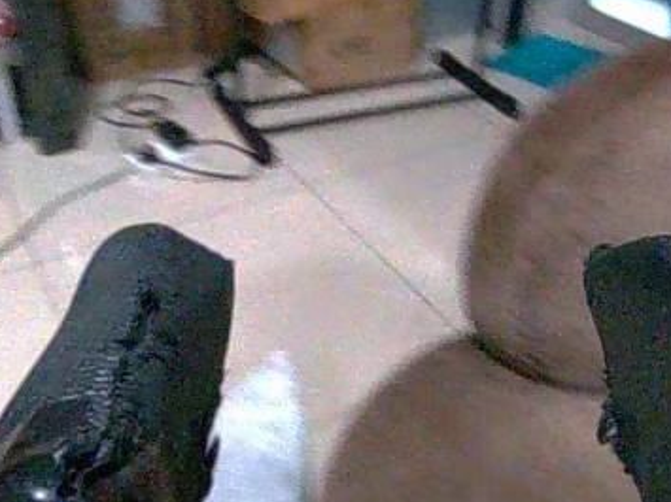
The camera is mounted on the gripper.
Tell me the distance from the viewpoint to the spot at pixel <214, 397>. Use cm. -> 9.0 centimeters
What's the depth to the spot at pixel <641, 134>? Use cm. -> 61.3 centimeters
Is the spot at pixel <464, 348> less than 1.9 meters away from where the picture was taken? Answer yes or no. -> yes
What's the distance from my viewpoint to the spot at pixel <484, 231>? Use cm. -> 67.9 centimeters
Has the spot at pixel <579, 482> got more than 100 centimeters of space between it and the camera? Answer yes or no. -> no
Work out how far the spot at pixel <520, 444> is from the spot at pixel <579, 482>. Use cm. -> 5.4 centimeters
